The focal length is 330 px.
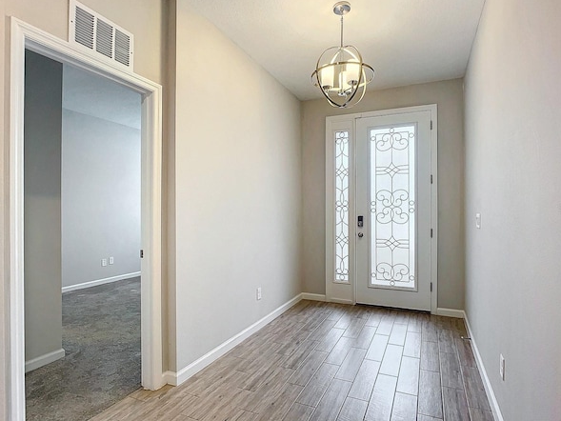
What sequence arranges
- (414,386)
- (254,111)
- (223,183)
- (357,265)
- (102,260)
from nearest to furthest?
(414,386) < (223,183) < (254,111) < (357,265) < (102,260)

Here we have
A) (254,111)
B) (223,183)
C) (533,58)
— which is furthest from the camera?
(254,111)

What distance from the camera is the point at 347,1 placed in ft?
8.02

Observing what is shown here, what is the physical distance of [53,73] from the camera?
284cm

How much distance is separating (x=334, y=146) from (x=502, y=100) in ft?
8.90

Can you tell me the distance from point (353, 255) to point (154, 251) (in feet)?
9.19

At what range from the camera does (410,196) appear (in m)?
4.11

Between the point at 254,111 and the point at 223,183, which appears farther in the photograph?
the point at 254,111

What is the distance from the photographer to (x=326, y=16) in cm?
264

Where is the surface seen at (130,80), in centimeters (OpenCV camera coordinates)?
(-98, -85, 219)

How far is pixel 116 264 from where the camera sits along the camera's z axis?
20.6ft

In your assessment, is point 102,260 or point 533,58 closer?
point 533,58

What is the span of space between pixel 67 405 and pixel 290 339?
6.02 feet

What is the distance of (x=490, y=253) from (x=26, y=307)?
350cm

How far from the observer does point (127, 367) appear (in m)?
2.75

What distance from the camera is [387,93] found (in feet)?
14.0

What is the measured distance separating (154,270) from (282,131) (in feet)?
8.19

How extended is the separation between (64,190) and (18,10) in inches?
174

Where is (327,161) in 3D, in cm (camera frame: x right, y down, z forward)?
(65, -68, 458)

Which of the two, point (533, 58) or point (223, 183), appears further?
point (223, 183)

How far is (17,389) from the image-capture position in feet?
5.28

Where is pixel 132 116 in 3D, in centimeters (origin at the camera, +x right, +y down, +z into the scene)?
(-261, -166, 590)

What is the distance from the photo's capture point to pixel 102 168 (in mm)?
6007
